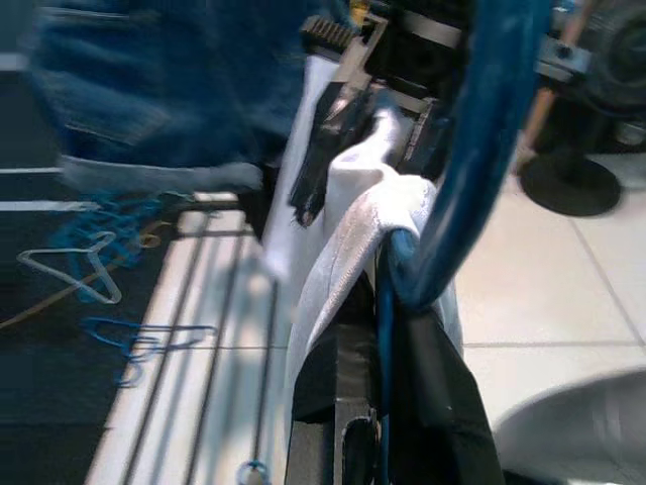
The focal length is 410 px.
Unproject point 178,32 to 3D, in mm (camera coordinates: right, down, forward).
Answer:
(-167, -233, 454)

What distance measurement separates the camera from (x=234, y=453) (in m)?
0.82

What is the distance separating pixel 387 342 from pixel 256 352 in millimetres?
956

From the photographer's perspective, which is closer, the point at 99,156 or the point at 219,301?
the point at 99,156

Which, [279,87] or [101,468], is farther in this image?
[101,468]

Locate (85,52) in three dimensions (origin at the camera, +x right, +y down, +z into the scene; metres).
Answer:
(-0.246, -0.191, 0.410)

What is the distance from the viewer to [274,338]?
39.09 inches

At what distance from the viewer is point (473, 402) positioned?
6.2 cm

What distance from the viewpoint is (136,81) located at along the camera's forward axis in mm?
443

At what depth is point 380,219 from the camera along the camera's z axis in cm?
7.5

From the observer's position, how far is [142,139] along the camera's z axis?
1.495ft

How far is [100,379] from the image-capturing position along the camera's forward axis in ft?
3.05

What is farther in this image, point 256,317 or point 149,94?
point 256,317

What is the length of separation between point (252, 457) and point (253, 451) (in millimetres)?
11

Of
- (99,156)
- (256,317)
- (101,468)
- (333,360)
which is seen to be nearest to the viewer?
(333,360)

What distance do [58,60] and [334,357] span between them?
0.47 meters

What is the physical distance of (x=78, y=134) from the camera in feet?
1.40

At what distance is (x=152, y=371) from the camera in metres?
0.94

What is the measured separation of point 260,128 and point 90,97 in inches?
8.24

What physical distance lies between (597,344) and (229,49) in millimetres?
1012

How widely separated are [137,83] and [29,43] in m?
0.10

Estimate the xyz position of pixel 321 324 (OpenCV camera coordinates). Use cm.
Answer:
(-0.1, 1.6, 7.9)

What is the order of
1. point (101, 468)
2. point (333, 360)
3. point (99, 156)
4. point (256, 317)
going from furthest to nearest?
point (256, 317)
point (101, 468)
point (99, 156)
point (333, 360)
